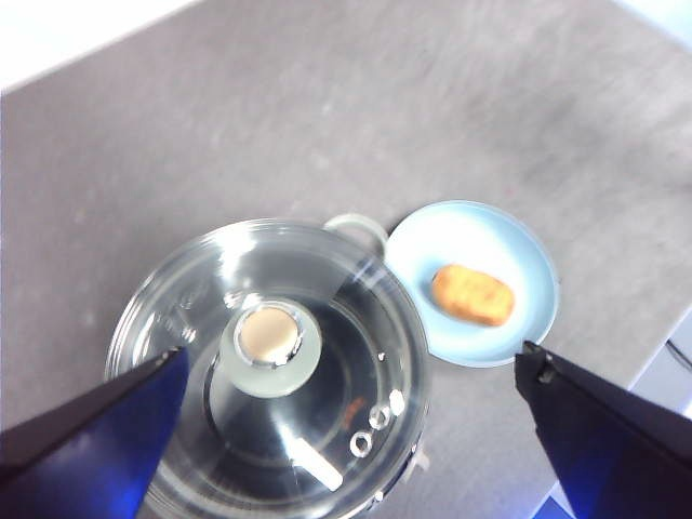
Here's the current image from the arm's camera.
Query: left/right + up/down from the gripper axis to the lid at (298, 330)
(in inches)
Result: 1.5 in left and 3.7 in down
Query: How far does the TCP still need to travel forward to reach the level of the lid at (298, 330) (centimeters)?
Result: 18.9 cm
